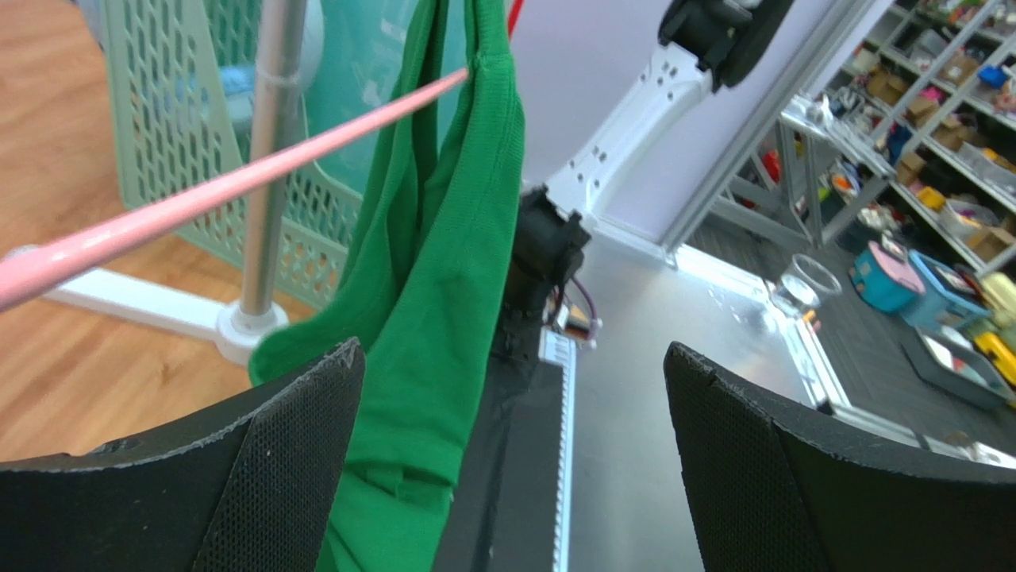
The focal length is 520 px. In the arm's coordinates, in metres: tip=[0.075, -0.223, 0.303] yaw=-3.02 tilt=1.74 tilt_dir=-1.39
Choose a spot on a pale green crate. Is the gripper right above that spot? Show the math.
Pale green crate: pixel (175, 38)
Going straight down, the gripper lands: below the picture
Error right in the picture ≈ -0.246 m
Error up in the picture ≈ 0.316 m
Picture right, in the arm's axes = (cos(yaw), sin(yaw)) = (cos(-3.02), sin(-3.02)) = (-0.993, -0.121)
Picture up, in the arm's axes = (-sin(yaw), cos(yaw)) = (0.121, -0.993)
Move = error right × picture right + error up × picture up = -0.246 × (-0.993, -0.121) + 0.316 × (0.121, -0.993) = (0.283, -0.284) m
New position = tip + move = (0.075, -0.223) + (0.283, -0.284) = (0.358, -0.507) m
Length of the move = √(0.283² + (-0.284)²) = 0.401 m
Lined up (within 0.02 m)? 0.401 ≥ 0.02, so no
